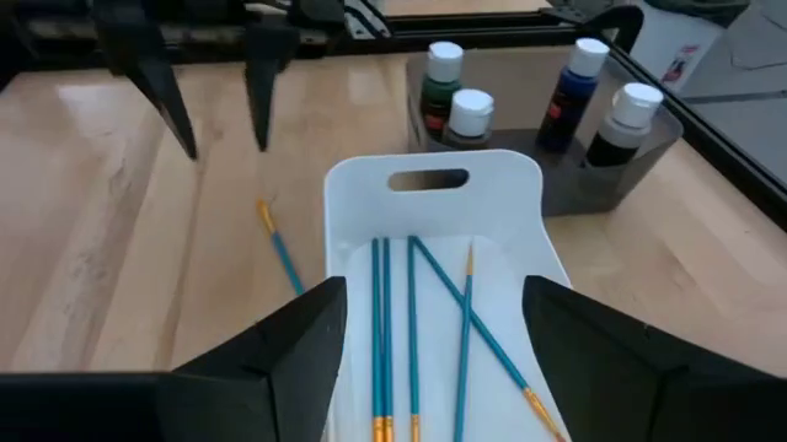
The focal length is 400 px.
Is the white tray at pixel [485, 213] leftward or rightward of the gripper?
Options: left | right
=> right
What is the projected distance from the fingertips to the bottle at pixel [578, 81] along the approach direction?
Options: 19 cm | 13 cm | 9 cm | 27 cm
=> 27 cm
left or right of the jaws: the bottle at pixel [578, 81]
Options: right | left
=> right
